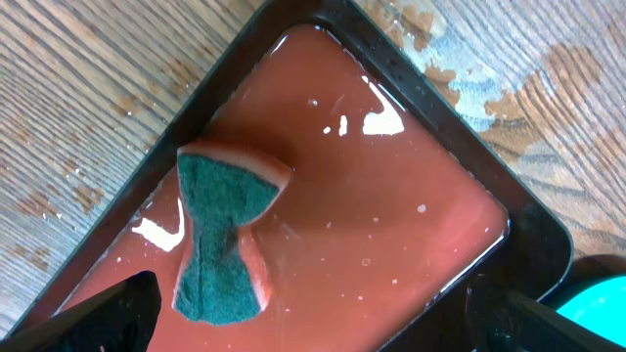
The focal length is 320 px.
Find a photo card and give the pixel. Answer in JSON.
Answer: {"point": null}
What's the camera's distance to point <481, 177> in centimetres? Answer in JSON.
Answer: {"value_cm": 17.2}
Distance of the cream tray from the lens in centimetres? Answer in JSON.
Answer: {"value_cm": null}
Point to a green-and-pink sponge, then give the depth in centimetres. Answer in JSON.
Answer: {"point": [220, 240], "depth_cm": 15.2}
